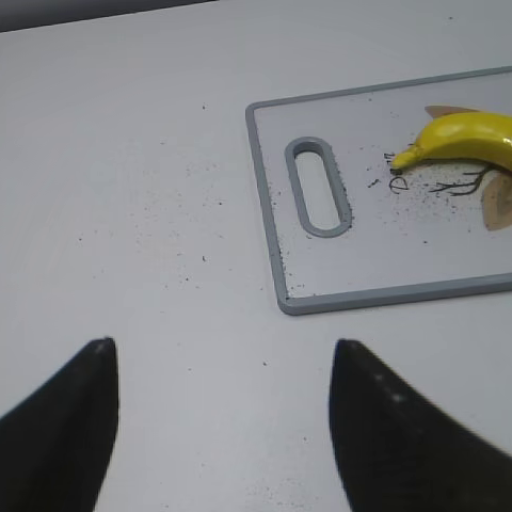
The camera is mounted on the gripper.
forward end effector travel left to the board @ column 371, row 257 (cm) ... 25.5
lateral move to align with the board @ column 371, row 257 (cm; count right as positive) ... +11.1
